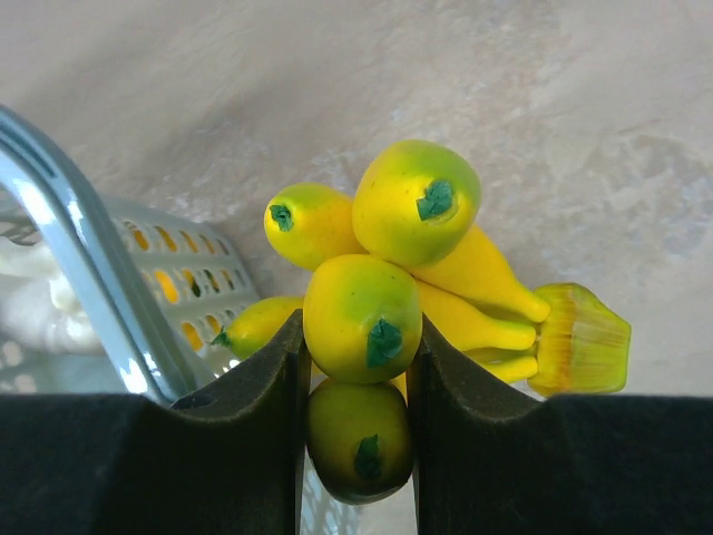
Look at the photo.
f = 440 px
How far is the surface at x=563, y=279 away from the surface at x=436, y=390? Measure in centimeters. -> About 20.6 centimeters
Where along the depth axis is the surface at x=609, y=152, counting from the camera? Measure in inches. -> About 10.2 inches
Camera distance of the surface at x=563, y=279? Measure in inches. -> About 10.4 inches
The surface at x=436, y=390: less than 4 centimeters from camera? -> No
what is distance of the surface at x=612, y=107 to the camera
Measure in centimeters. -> About 25.8 centimeters
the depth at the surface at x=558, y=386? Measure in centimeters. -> About 17.9 centimeters
